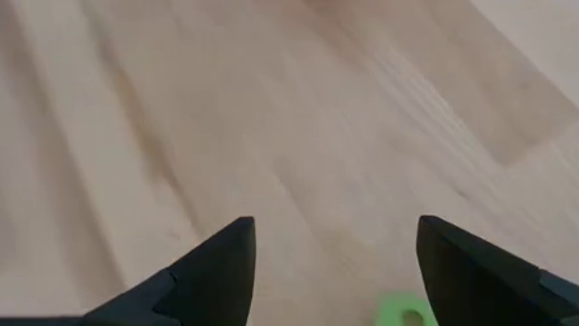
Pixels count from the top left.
Out of point (406, 181) and point (16, 121), closest to the camera is point (406, 181).
